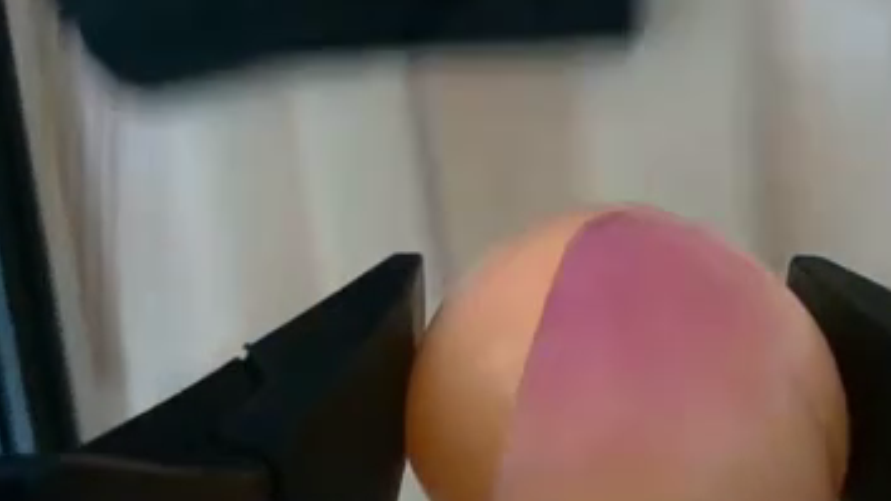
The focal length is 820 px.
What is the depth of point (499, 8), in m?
0.282
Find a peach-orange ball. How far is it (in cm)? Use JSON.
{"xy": [627, 406], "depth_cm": 8.0}
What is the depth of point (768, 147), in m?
0.266
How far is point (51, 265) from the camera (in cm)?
33.6
